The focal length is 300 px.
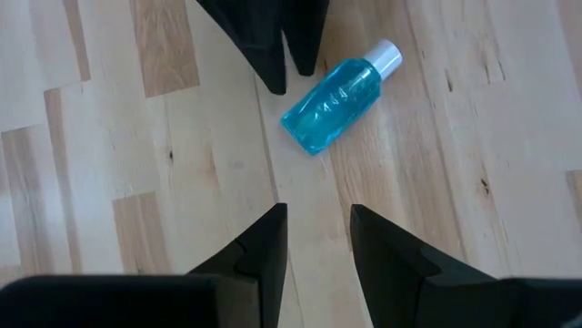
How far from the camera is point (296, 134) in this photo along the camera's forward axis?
0.653ft

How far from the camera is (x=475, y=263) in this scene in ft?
0.67

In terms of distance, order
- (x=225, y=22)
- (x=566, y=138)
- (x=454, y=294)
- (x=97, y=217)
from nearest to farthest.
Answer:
(x=454, y=294), (x=225, y=22), (x=566, y=138), (x=97, y=217)

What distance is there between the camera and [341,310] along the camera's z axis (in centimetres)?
21.4

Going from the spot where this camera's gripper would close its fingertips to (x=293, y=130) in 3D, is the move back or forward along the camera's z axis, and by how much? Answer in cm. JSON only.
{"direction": "forward", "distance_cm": 9.0}

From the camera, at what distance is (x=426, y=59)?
21.2cm

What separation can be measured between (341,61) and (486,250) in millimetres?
169

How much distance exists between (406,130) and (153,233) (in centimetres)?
20.9

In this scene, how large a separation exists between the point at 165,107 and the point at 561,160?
0.29 metres

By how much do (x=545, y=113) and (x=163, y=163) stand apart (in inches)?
11.06

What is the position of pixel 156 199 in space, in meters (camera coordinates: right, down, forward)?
(-0.106, 0.027, 0.232)

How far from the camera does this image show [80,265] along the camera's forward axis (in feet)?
0.78

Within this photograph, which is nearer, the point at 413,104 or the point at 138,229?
the point at 413,104

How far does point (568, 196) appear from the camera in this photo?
0.20m

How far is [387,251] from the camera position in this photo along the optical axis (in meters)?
0.07

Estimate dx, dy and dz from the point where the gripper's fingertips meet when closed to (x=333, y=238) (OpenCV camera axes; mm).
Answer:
(20, 35, 107)

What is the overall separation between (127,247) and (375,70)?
229 millimetres

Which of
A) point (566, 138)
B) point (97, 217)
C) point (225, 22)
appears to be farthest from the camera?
point (97, 217)

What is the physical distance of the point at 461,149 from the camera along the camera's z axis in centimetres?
20.8

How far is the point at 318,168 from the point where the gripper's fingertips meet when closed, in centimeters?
11.1

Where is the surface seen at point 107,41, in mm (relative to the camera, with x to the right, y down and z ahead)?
(-150, -101, 239)

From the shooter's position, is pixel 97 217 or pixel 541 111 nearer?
pixel 541 111

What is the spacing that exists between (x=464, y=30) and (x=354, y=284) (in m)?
0.20

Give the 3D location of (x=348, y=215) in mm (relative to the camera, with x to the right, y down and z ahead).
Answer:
(42, 37, 215)

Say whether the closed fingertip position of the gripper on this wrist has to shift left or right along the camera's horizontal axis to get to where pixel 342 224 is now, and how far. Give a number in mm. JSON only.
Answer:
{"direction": "right", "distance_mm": 27}

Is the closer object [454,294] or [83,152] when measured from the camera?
[454,294]

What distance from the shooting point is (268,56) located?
0.16 meters
